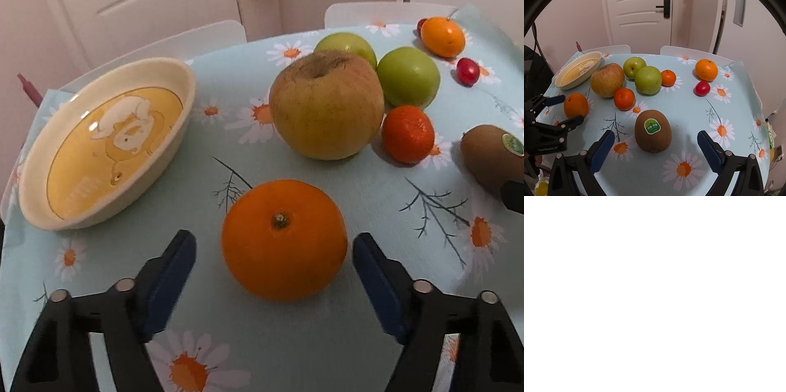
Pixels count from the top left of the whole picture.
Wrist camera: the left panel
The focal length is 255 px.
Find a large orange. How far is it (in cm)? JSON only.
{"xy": [283, 239], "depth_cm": 9.5}
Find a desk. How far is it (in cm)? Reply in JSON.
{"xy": [310, 361], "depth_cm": 9.7}
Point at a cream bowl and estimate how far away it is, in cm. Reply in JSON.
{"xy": [178, 131], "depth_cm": 15.2}
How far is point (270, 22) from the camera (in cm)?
106.4
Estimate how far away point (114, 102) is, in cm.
23.8
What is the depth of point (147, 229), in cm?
15.0
